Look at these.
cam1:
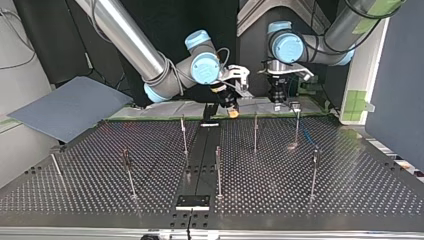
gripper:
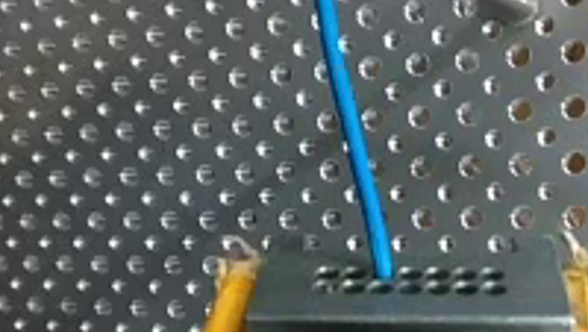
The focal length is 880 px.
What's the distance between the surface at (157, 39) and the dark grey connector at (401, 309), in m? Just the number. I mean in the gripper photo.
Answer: 0.330
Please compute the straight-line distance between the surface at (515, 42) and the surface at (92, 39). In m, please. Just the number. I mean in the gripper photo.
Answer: 0.203
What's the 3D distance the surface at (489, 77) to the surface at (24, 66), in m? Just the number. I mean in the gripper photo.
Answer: 0.229
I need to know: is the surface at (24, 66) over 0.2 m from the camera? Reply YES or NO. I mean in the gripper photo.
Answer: YES
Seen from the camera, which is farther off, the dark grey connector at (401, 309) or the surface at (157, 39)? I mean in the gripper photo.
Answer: surface at (157, 39)
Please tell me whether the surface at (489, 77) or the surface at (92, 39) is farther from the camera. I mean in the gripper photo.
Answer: surface at (92, 39)
